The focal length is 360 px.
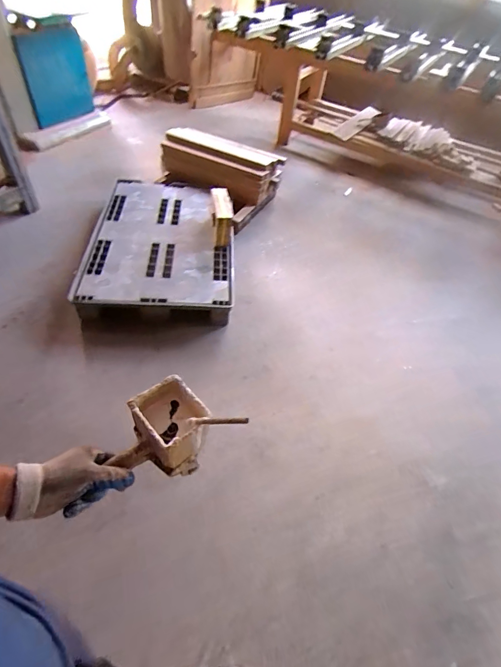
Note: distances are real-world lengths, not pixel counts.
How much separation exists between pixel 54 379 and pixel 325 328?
1.44 metres

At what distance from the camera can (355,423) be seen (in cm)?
162.0

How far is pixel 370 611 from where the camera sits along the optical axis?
1.20 m

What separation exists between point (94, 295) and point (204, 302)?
23.70 inches

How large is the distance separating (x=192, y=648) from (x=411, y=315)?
1849 mm

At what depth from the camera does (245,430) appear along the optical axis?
5.151ft

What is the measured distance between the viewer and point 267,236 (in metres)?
2.74

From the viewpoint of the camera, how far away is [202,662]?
1091 mm

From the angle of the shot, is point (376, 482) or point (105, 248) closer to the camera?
point (376, 482)

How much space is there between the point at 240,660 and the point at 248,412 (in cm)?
82.4

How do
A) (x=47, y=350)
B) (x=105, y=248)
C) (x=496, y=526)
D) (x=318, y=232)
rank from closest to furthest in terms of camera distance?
(x=496, y=526) → (x=47, y=350) → (x=105, y=248) → (x=318, y=232)

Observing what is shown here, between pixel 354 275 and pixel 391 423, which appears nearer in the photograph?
pixel 391 423

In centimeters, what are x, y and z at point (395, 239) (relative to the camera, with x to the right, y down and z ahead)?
(107.2, -69.7, 267.0)

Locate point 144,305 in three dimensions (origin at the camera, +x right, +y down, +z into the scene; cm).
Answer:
(-57.7, -15.2, 196.6)

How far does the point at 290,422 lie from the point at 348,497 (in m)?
0.37

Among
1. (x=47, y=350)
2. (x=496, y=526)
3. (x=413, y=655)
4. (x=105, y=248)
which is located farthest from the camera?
(x=105, y=248)

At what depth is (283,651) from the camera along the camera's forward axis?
1.13m

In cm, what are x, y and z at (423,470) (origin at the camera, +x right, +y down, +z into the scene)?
(71.0, 55.8, 150.8)

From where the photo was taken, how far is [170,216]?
8.720 feet

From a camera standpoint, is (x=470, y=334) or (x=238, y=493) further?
(x=470, y=334)

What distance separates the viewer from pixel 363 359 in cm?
187.9

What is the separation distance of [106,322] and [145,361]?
313 millimetres

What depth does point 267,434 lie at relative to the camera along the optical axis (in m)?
1.57
